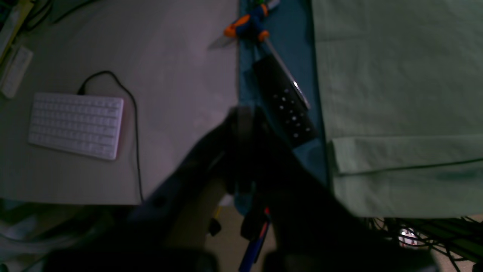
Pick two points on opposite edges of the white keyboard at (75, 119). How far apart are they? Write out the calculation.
Physical span ≈ 12.4 cm
Endpoints: (71, 152), (79, 95)
Span in pixels = √((79 - 71)² + (152 - 95)²) = 58 px
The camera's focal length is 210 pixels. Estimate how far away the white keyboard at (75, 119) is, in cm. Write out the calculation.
Distance = focal length · physical span / span in pixels = 210 · 12.4 / 58 = 44.9 cm
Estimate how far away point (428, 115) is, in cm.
25.7
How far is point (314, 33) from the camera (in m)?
0.322
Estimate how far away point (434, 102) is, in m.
0.257
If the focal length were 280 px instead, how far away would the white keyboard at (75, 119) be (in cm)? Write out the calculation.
Distance = focal length · physical span / span in pixels = 280 · 12.4 / 58 = 59.9 cm
